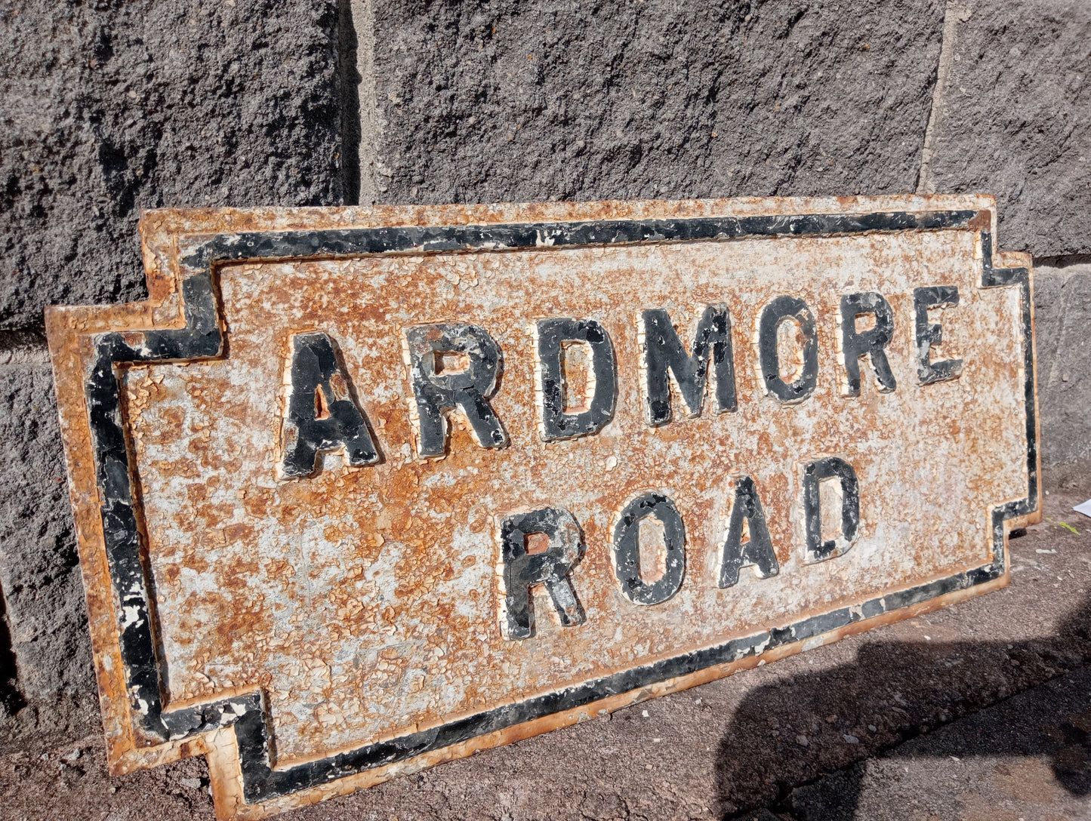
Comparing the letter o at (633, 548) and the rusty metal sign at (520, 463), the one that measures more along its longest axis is the rusty metal sign.
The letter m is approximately 85 millimetres in width.
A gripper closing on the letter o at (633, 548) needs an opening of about 58 millimetres.
